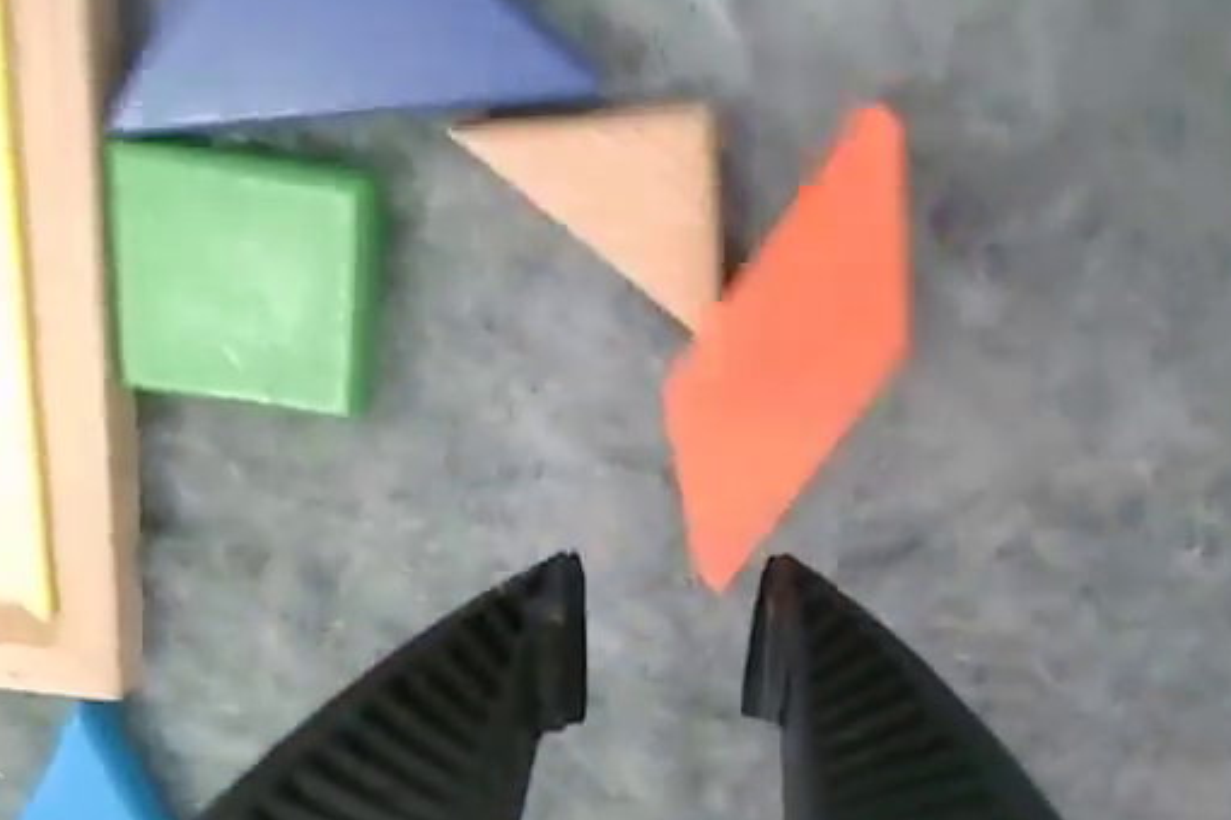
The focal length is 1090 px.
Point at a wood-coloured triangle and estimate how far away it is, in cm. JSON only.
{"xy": [623, 189], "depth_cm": 14.9}
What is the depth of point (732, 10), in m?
0.146
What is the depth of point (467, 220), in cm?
15.7
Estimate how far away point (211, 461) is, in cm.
17.2
